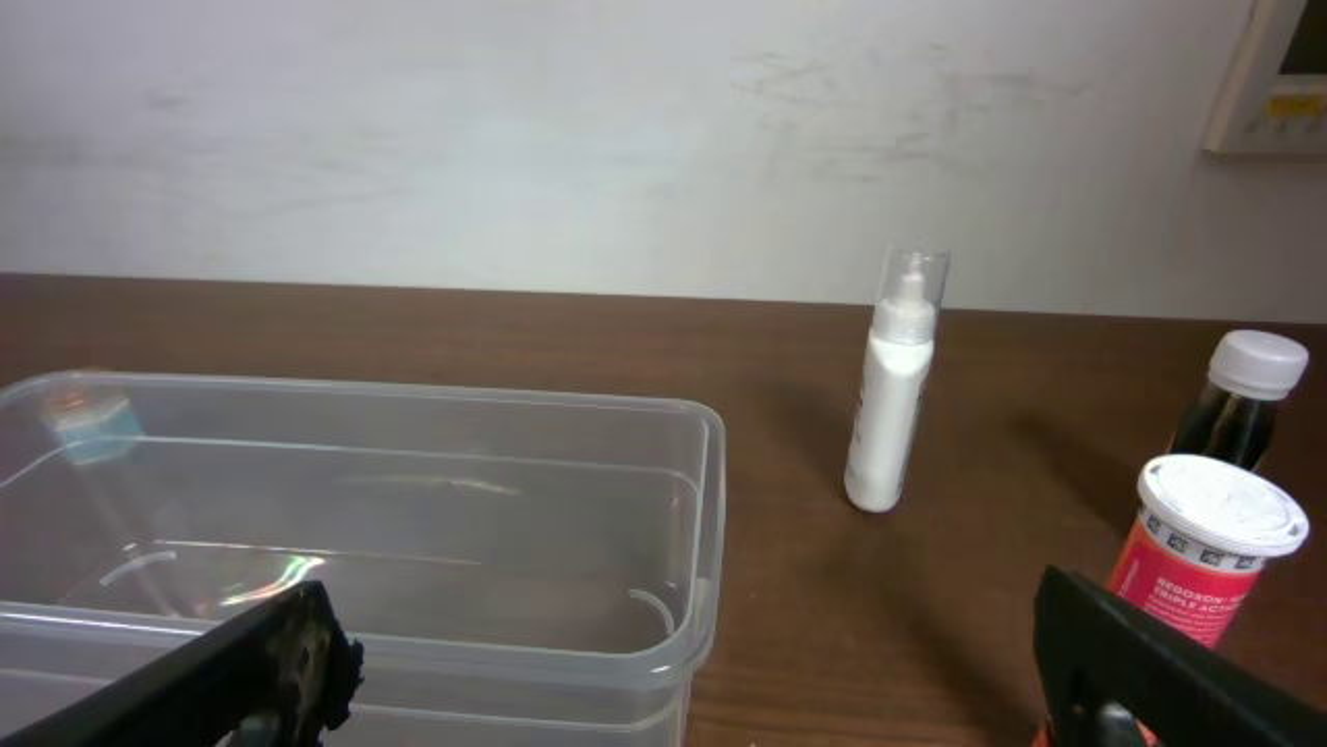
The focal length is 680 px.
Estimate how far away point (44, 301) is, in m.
0.624
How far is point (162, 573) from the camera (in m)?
0.327
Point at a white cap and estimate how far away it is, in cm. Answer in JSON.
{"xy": [1259, 362], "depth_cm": 28.5}
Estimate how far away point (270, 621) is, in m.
0.077
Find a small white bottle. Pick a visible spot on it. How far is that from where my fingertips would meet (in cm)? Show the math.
Where the fingertips would meet: at (655, 619), depth ≈ 9.5 cm
Small white bottle: at (900, 343), depth ≈ 31.9 cm
Forward = object depth − fingertip depth = 31.9 − 9.5 = 22.4 cm
Right of the fingertips ≈ 11.6 cm
Down from the fingertips ≈ -4.8 cm
Distance = √(forward² + right² + down²) = √(22.4² + 11.6² + (-4.8)²) = 25.7 cm
